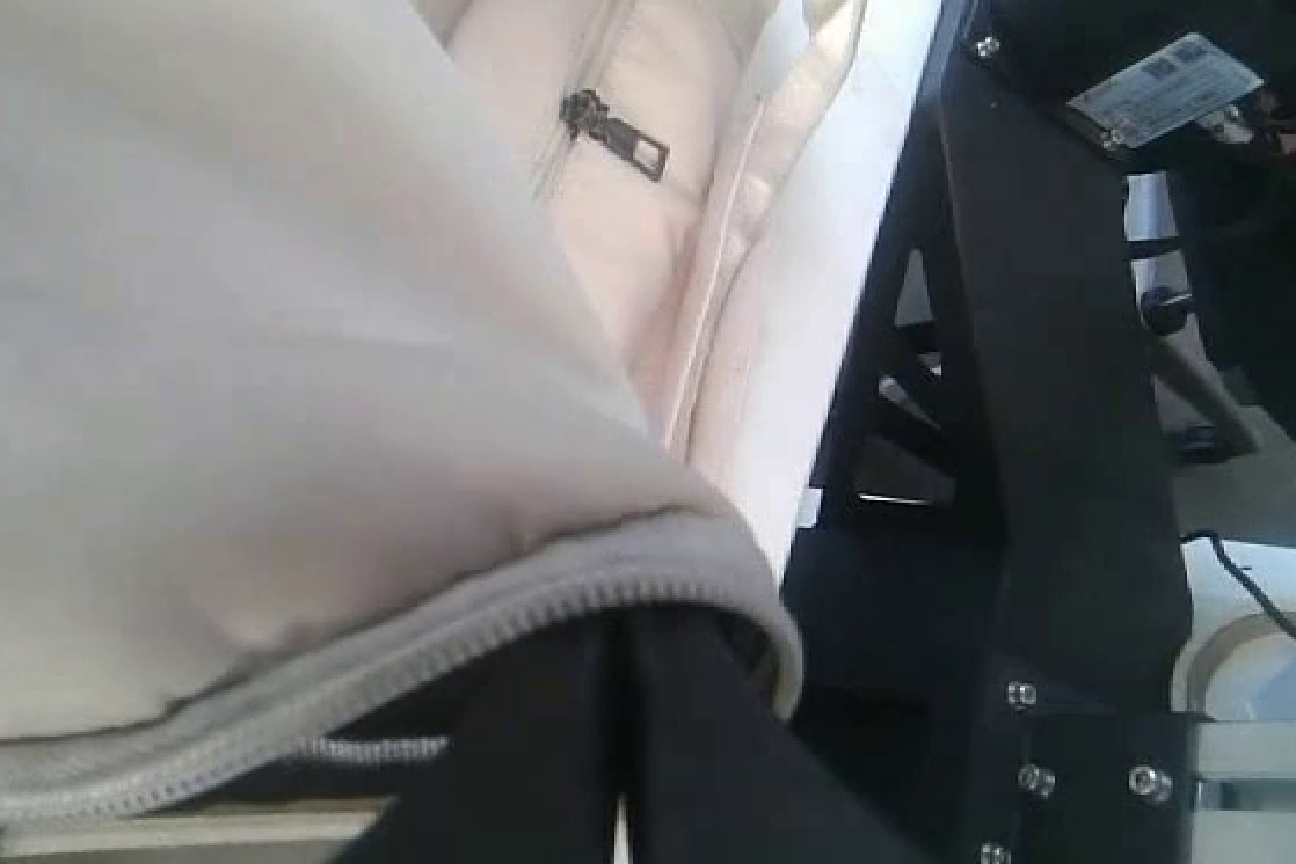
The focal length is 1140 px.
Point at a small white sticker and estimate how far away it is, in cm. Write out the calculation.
Position in the image: (1146, 79)
Endpoints: (1086, 136), (1232, 56)
Apparent size = √((1232 - 1086)² + (136 - 56)²) = 166 px
Physical size ≈ 6.5 cm
Distance from the camera = focal length × physical size / apparent size = 1140 × 6.5 / 166 = 44.6 cm
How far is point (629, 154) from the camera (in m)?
0.281
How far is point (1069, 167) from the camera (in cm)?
49.1
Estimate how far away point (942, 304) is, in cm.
50.3
